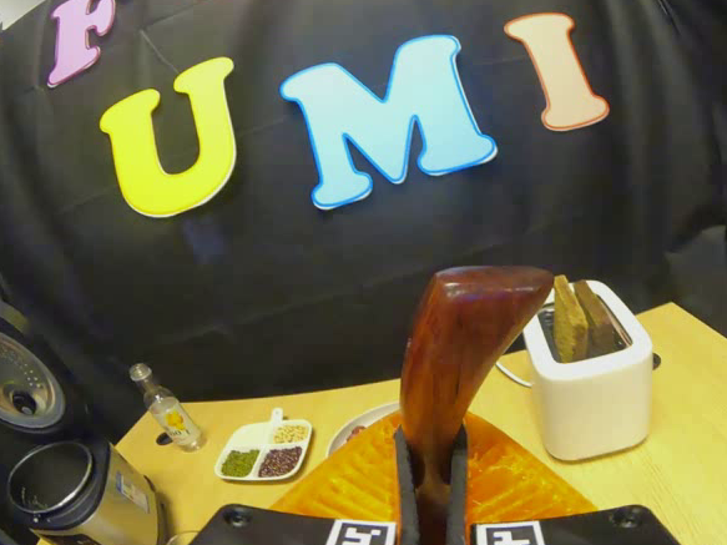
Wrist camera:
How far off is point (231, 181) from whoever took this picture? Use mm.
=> The camera is 766 mm from point (231, 181).
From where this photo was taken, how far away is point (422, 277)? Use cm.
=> Point (422, 277) sits about 80.0 cm away.
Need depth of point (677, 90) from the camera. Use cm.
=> Maybe 60.3 cm.
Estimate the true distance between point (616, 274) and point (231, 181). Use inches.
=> That's roughly 34.4 in.
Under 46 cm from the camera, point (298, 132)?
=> no
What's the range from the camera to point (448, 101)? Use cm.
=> About 71.7 cm.
